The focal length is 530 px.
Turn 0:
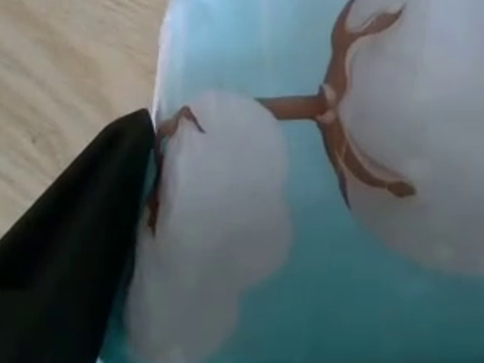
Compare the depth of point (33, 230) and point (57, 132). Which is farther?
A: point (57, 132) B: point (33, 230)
A
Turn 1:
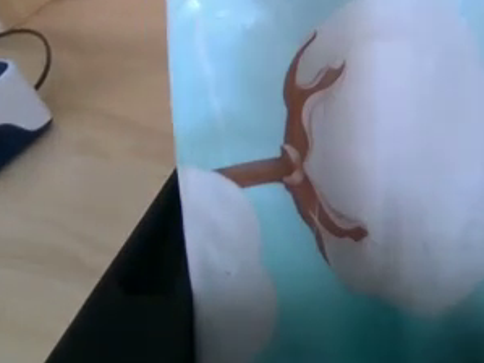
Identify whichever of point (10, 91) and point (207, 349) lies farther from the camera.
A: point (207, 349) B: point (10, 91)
B
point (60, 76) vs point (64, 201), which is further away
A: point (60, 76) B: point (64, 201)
A
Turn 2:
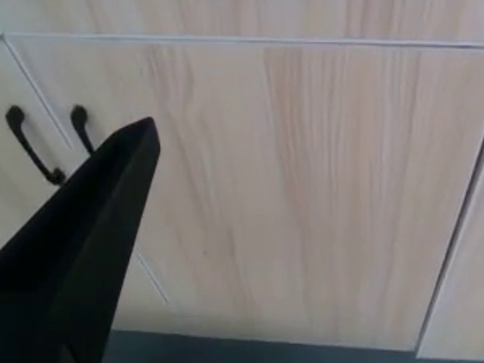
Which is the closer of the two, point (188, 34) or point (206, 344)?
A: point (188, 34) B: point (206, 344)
A
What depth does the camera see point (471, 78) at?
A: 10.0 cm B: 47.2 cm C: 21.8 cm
B
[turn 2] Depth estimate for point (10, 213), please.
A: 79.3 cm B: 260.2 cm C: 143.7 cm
A
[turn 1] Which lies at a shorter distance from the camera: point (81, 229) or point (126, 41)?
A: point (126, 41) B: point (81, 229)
B
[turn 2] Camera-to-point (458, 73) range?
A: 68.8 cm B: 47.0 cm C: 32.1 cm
B
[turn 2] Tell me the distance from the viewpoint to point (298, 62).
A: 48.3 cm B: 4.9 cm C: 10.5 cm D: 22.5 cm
A
